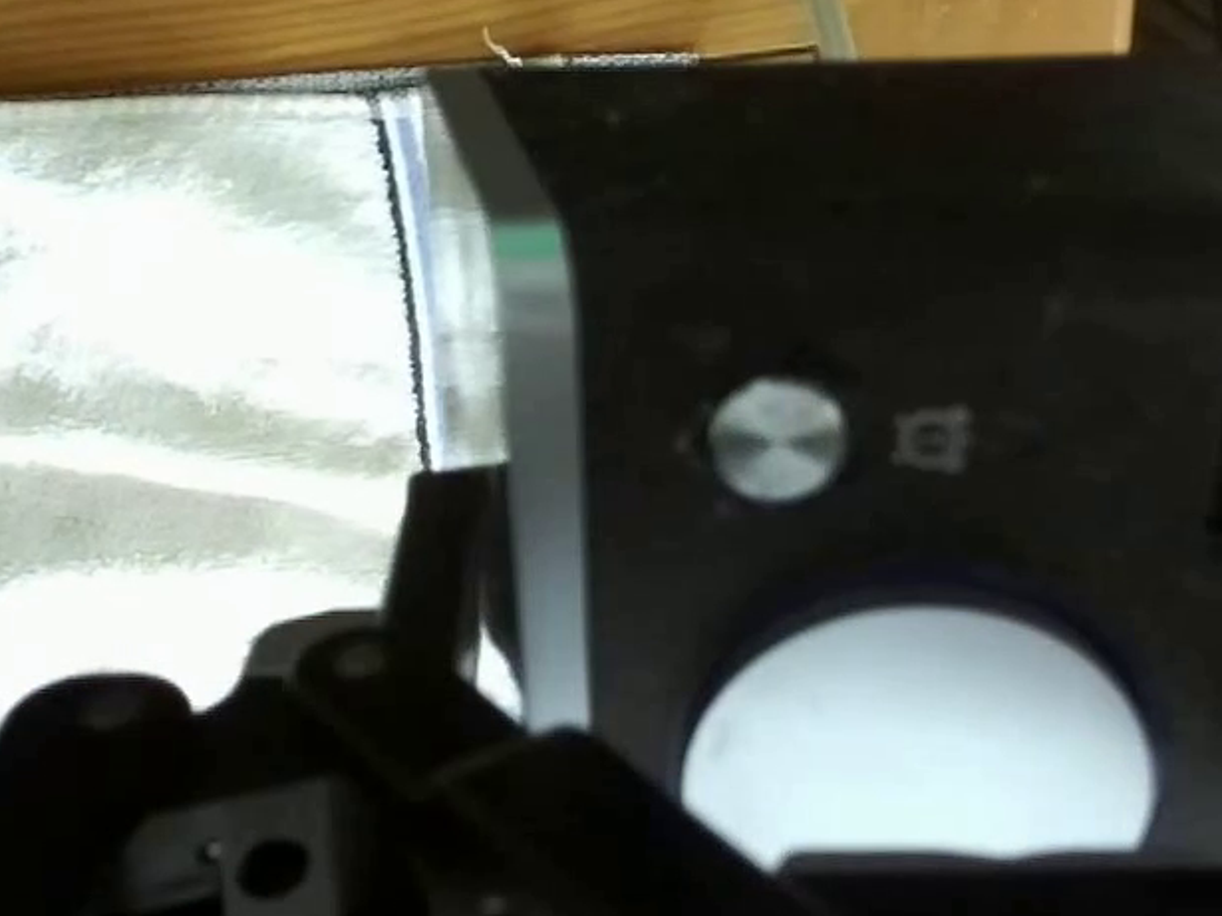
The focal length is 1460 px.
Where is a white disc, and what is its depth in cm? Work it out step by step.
Pixel: (920, 732)
Edge pixels: (690, 742), (1142, 723)
Size in the image = sqrt((1142 - 690)**2 + (742 - 723)**2) = 452 px
Actual size ~ 3.8 cm
Distance from the camera = focal length * actual size / size in the image = 1460 * 3.8 / 452 = 12.3 cm
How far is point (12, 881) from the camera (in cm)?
9.2
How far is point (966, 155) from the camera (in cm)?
12.2
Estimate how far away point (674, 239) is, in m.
0.112
